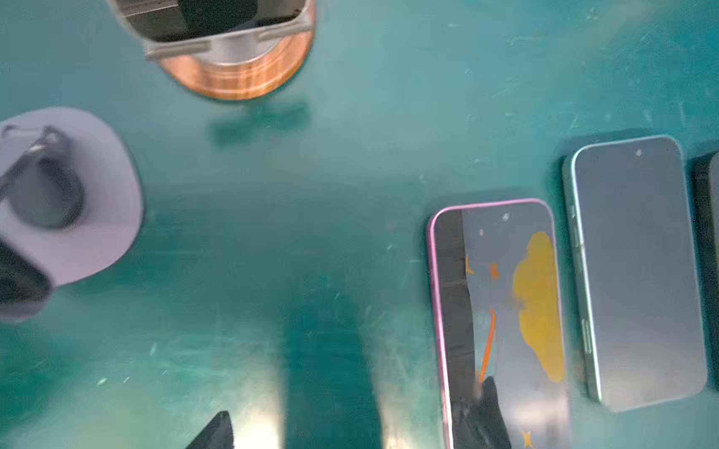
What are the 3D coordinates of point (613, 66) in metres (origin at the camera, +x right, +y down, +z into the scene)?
(0.157, -0.091, 0.203)

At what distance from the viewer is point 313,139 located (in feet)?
0.54

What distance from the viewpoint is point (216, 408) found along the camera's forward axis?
13.6 cm

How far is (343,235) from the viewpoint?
0.524 feet

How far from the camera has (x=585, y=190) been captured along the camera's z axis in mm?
184

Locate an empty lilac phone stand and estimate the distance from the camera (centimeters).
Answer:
(71, 224), 13.6 centimeters

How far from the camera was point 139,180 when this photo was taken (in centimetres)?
14.6

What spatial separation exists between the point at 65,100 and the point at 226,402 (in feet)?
0.56

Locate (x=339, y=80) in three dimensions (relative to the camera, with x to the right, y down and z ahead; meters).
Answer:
(-0.013, -0.076, 0.172)

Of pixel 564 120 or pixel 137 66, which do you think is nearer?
pixel 137 66

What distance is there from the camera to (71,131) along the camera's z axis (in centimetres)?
14.3

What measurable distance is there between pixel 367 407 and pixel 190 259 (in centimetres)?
12.3

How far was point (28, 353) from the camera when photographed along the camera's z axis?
12.5 centimetres

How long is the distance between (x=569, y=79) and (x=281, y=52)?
175 millimetres

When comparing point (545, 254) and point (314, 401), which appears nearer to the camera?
point (314, 401)

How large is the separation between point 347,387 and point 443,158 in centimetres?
13.5

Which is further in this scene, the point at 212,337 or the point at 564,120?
the point at 564,120

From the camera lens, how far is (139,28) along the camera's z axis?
0.300ft
